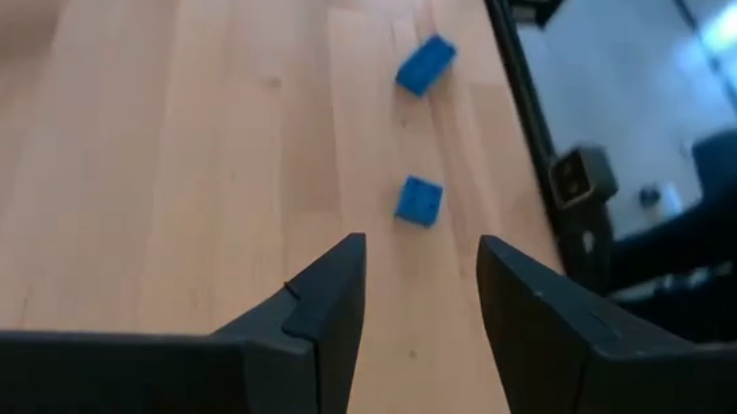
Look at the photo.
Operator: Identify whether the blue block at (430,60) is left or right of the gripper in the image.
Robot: Right.
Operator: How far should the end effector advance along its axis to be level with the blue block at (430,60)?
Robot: Roughly 34.5 cm.
